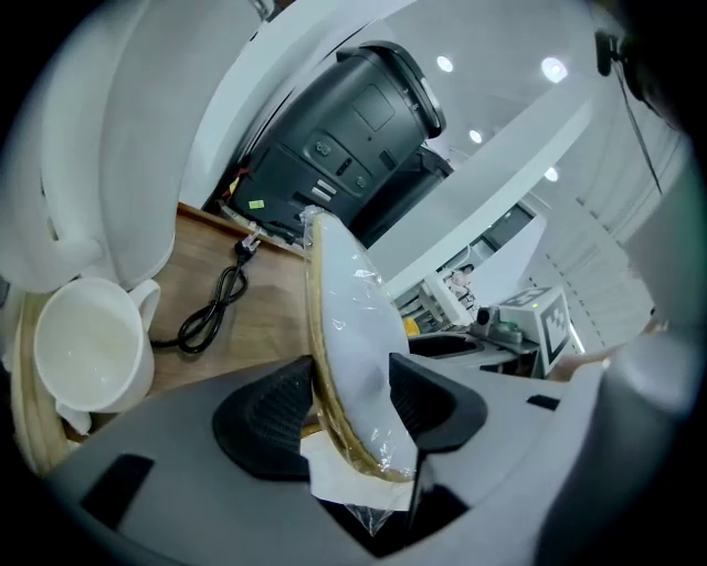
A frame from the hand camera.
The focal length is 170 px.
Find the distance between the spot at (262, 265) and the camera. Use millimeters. 250
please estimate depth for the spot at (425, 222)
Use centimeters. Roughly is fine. 69
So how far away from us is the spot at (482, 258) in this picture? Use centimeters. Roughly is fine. 475
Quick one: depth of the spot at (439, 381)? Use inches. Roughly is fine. 2
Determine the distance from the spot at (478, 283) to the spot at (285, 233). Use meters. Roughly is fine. 5.63
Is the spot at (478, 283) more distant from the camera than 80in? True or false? true
